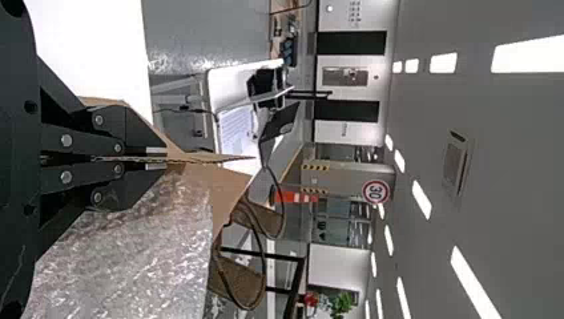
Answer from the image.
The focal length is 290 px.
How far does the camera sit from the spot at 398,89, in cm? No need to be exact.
773 cm.
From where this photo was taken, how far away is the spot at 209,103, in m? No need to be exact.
1.03 m.
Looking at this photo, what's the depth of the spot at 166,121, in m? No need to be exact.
2.01 m.
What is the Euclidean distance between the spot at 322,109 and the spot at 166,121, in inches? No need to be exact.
336 in.
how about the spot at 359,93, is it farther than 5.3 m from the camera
Yes.
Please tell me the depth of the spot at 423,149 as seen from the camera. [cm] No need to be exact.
521 cm.
